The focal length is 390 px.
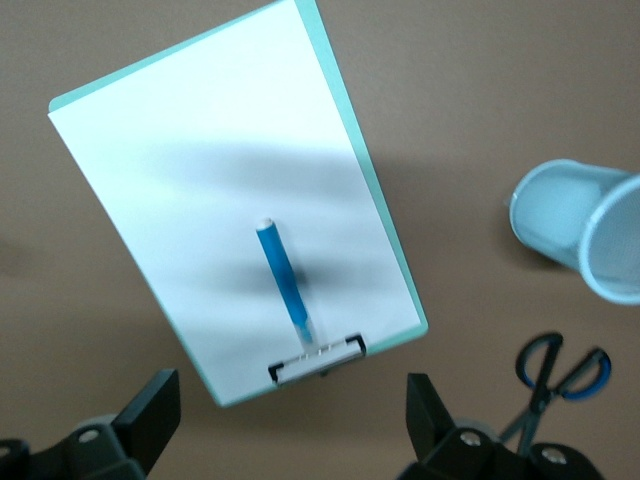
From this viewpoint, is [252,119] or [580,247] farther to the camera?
[252,119]

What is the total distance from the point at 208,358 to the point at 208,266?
9.4 centimetres

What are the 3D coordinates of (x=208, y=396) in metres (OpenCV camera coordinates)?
(-0.114, 0.155, 0.385)

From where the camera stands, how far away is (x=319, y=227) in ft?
1.111

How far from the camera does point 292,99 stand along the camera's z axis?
308 millimetres

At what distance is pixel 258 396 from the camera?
1.271 feet

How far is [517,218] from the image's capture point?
1.080ft

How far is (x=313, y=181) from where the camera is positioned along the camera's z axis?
0.327m

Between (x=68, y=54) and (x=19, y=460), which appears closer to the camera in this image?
(x=19, y=460)

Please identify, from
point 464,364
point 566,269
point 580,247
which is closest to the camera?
point 580,247

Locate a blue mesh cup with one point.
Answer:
(585, 241)

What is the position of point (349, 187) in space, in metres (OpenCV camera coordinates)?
(0.023, -0.046, 0.330)

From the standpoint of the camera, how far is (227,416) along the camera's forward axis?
0.393 metres

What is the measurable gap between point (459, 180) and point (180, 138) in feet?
0.776

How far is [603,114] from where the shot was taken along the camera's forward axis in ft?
1.059

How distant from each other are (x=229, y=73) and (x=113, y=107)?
9.6cm

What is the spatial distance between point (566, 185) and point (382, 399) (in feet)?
0.854

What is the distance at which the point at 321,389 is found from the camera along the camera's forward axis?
38.9cm
